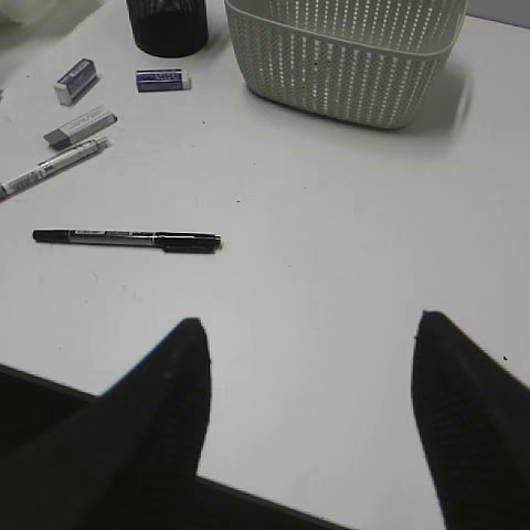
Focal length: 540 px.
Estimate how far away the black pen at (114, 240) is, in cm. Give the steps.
Real span ≈ 13.7 cm
Edges: (33, 238), (221, 244)
Span in the image = √((221 − 33)² + (244 − 238)²) = 188 px
Depth = focal length × real span ÷ span in the image = 540 × 13.7 ÷ 188 = 39.4 cm
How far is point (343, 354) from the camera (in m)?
0.367
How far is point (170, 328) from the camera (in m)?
0.371
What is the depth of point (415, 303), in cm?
39.5
